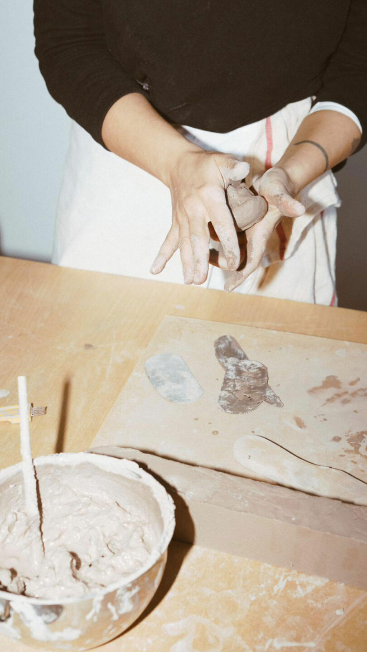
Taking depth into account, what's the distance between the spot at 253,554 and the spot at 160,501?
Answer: ~13.6 centimeters
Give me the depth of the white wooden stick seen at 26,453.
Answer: ~83.8 centimeters
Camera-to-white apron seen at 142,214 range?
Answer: ~143.4 centimeters
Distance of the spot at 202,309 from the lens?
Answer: ~126.6 centimeters
